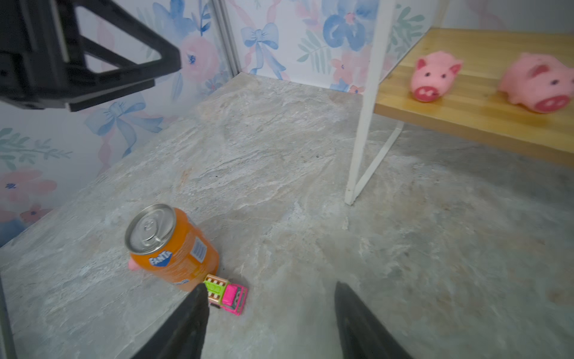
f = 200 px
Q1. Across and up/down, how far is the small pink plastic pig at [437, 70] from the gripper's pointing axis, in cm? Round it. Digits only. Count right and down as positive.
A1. (14, -9)

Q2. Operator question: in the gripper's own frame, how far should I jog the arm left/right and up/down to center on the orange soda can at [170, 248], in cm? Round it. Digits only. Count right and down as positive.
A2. (-10, 6)

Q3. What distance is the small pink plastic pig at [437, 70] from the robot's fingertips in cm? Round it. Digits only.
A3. 21

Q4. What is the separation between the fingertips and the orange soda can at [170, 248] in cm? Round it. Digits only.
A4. 14

